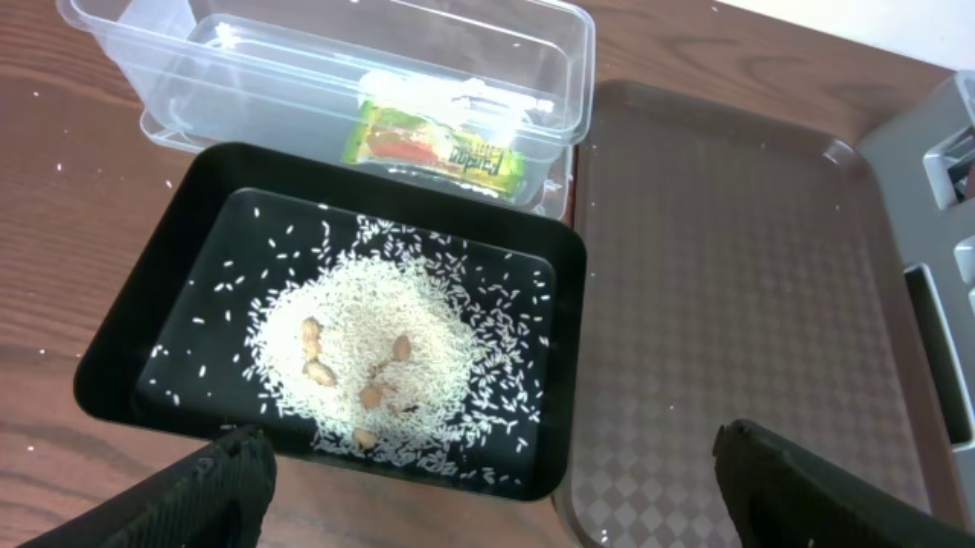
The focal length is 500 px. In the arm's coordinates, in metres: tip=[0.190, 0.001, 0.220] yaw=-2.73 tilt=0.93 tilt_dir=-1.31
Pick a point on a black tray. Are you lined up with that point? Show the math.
Black tray: at (246, 177)
Where the gripper would land if lowered straight down: (410, 496)
Gap right in the image ≈ -0.136 m
Gap up in the image ≈ 0.208 m
Image right, in the arm's axes = (cos(yaw), sin(yaw)) = (cos(-2.73), sin(-2.73)) = (-0.916, -0.400)
Image up, in the arm's axes = (-sin(yaw), cos(yaw)) = (0.400, -0.916)
Move = gap right * image right + gap up * image up = -0.136 * (-0.916, -0.400) + 0.208 * (0.400, -0.916) = (0.208, -0.136) m
New position = tip + move = (0.190, 0.001) + (0.208, -0.136) = (0.398, -0.135) m
Length of the move = sqrt(0.208^2 + (-0.136)^2) = 0.249 m
Lined up (within 0.02 m)? 0.249 >= 0.02, so no
